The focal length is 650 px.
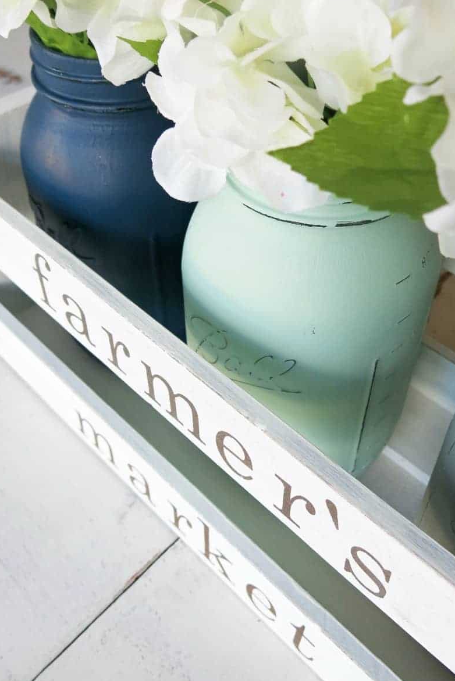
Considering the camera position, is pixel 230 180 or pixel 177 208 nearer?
pixel 230 180

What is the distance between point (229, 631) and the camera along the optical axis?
0.33 m

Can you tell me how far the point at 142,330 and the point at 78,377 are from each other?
134 mm

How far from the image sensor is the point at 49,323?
425mm

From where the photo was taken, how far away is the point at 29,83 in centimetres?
50

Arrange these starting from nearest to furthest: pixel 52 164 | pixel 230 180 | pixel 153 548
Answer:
pixel 230 180
pixel 52 164
pixel 153 548

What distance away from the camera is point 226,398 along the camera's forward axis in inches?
8.4

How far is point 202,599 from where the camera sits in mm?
343

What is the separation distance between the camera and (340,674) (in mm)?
282

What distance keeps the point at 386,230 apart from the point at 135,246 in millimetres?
135

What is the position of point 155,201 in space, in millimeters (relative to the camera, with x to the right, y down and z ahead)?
(-33, -64, 299)

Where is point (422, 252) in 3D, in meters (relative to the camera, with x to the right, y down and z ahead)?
(0.07, -0.03, 0.23)

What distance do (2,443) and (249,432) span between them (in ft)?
0.79

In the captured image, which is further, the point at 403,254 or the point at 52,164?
the point at 52,164

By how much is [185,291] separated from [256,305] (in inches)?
1.9

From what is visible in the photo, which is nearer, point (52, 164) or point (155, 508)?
point (52, 164)

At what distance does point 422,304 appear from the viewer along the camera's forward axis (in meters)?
0.25

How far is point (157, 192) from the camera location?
0.30 m

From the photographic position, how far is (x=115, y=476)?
0.39 meters

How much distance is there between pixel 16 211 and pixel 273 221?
0.13m

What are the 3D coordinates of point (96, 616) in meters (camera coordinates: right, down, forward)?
(-0.07, 0.14, 0.34)

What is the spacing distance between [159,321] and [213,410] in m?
0.14

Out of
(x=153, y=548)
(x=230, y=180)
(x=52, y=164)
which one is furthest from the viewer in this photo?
(x=153, y=548)
